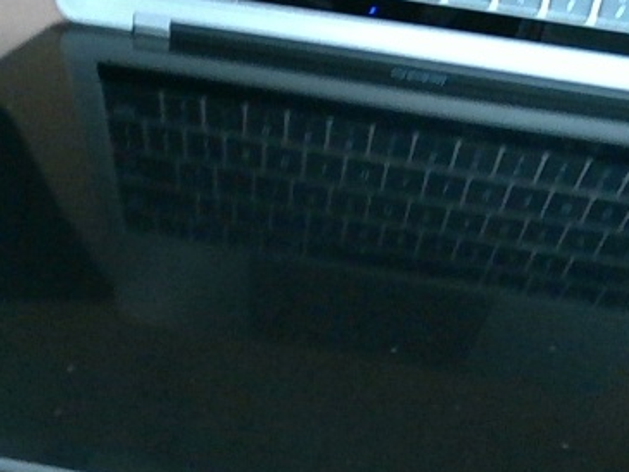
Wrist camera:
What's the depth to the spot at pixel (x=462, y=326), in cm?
15.1 centimetres

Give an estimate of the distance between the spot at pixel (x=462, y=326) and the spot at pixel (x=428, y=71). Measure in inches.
5.8 inches

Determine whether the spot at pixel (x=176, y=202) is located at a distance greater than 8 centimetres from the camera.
yes

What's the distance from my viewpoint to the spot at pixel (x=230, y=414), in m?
0.125 metres

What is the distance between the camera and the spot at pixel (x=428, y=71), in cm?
26.9 centimetres

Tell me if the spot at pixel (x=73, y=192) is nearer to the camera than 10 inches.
yes

